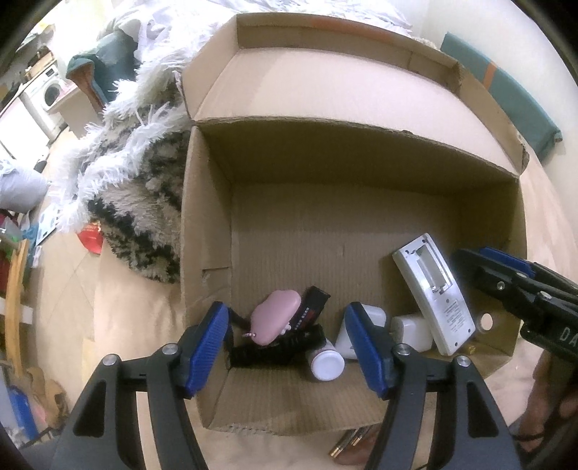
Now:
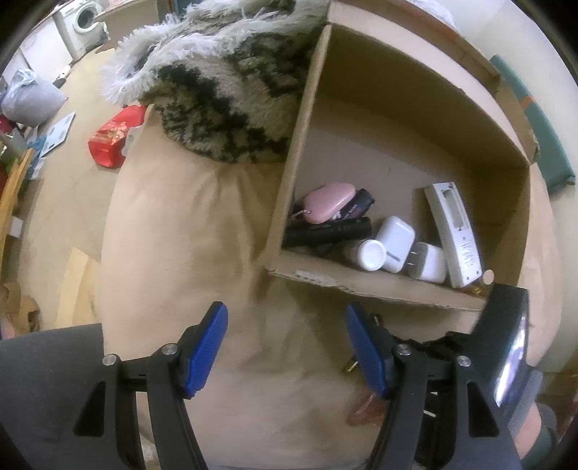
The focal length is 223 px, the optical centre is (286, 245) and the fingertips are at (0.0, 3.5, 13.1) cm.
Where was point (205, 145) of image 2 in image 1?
[151, 272]
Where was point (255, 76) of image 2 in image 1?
[161, 201]
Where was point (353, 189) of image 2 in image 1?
[298, 296]
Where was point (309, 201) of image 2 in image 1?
[254, 319]
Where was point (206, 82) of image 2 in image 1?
[122, 221]
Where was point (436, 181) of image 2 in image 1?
[404, 241]
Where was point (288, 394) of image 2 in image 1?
out of view
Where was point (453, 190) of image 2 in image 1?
[428, 244]
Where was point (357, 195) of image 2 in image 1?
[307, 296]
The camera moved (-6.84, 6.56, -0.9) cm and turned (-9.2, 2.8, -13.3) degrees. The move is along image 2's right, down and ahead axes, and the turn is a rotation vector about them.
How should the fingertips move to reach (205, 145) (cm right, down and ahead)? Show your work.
In image 1: (151, 272)
Lens distortion: too large to triangulate
Estimated depth ≈ 20.7 cm
Right of the camera ≈ -8.5 cm
Down from the camera ≈ -10.5 cm
From the fingertips = (right, down, depth) - fingertips = (-8.5, -10.5, 20.7) - (0.0, 3.5, 13.1) = (-8.5, -14.0, 7.6) cm
Between the fingers? no
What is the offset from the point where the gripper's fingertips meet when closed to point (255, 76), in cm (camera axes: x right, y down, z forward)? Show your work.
In image 1: (161, 201)
Lens distortion: too large to triangulate
Estimated depth ≈ 15.7 cm
Right of the camera ≈ -2.8 cm
Down from the camera ≈ -15.2 cm
From the fingertips = (right, down, depth) - fingertips = (-2.8, -15.2, 15.7) - (0.0, 3.5, 13.1) = (-2.8, -18.7, 2.6) cm
Between the fingers? no
